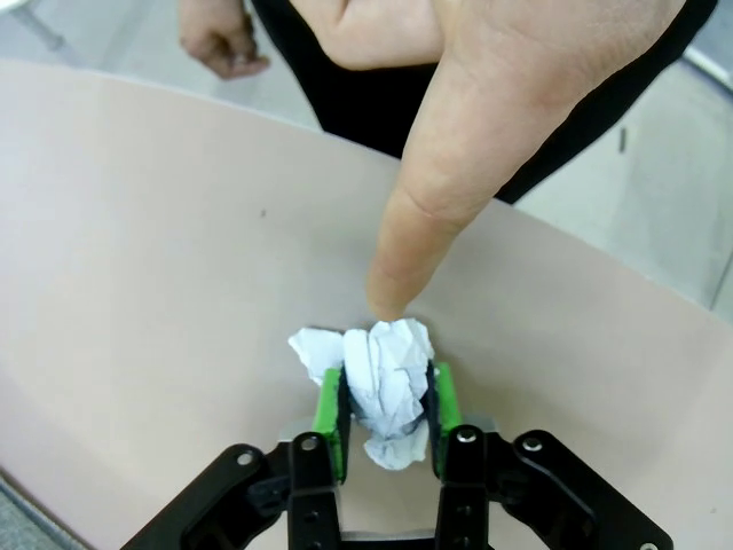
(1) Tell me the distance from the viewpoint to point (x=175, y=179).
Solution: Roughly 0.195 meters.
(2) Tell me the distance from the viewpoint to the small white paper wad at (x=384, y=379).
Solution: Roughly 0.150 meters.
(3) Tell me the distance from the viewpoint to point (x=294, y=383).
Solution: Roughly 0.179 meters.
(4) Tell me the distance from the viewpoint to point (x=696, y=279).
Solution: Roughly 0.959 meters.
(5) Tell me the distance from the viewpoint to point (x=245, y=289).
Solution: Roughly 0.185 meters.
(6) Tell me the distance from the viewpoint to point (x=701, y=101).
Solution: Roughly 1.014 meters.
